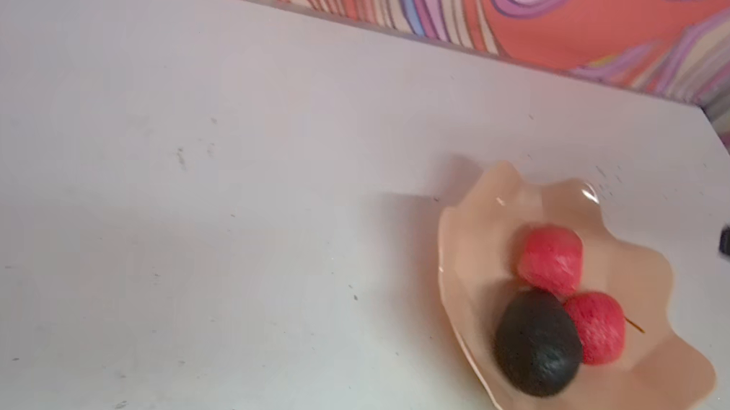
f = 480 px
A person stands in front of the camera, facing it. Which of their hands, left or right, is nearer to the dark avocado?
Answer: left
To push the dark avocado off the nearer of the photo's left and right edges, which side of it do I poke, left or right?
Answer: left
